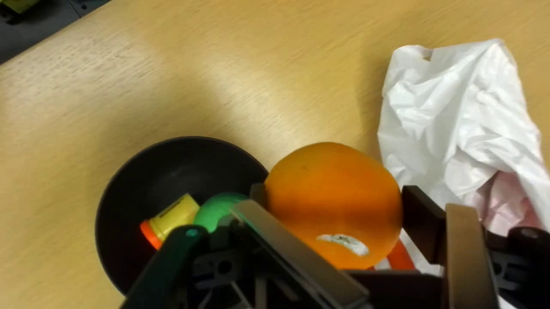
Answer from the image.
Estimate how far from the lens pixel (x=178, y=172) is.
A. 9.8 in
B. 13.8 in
B
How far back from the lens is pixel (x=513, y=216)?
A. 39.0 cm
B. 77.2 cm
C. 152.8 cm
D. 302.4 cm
A
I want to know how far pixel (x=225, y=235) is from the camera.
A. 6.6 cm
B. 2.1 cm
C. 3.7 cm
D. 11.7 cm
D
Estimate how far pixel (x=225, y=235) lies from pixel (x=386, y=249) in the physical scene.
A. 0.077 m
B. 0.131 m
A
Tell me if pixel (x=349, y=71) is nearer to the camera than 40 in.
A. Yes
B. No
A
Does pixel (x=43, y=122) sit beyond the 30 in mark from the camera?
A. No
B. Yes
A
